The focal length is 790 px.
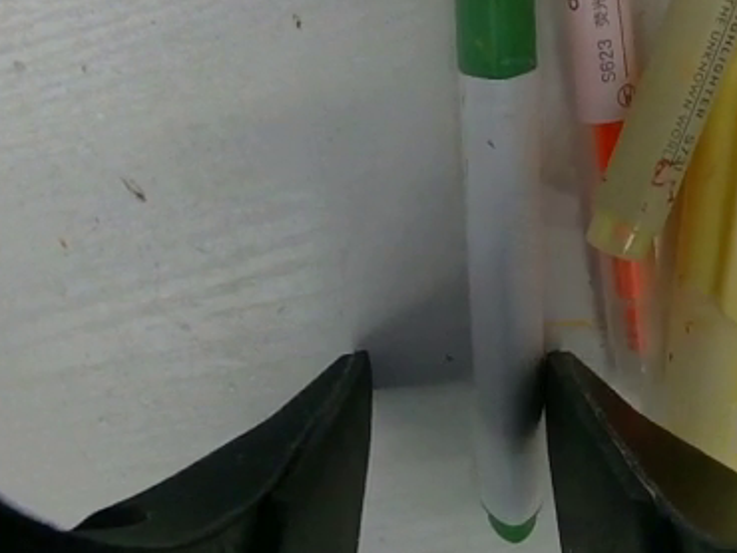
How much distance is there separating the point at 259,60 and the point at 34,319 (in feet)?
0.222

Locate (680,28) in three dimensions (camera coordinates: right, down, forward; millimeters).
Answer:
(45, -36, 108)

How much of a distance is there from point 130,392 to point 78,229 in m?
0.035

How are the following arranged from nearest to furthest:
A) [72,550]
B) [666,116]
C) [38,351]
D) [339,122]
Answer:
1. [72,550]
2. [666,116]
3. [339,122]
4. [38,351]

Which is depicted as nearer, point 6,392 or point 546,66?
point 546,66

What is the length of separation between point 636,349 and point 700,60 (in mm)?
57

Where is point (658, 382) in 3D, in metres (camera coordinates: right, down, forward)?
(0.055, 0.020, 0.144)

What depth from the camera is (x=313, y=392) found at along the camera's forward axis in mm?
120

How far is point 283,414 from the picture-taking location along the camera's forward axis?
0.365ft

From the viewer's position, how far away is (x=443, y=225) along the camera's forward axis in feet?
0.459

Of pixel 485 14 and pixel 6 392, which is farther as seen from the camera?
pixel 6 392

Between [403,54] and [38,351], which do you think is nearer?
[403,54]

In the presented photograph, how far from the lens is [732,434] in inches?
5.47

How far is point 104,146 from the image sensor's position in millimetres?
141

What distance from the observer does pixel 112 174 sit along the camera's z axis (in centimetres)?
14.3

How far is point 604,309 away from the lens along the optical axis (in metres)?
0.143

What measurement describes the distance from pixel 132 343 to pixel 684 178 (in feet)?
0.348

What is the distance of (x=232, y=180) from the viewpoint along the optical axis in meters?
0.141

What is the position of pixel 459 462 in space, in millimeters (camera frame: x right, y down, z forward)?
(19, 38, 161)

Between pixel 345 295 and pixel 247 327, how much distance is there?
0.79 inches

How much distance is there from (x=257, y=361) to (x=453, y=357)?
0.038 m

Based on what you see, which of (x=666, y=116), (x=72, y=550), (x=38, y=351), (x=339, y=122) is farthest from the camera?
(x=38, y=351)

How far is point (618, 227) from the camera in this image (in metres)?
0.117
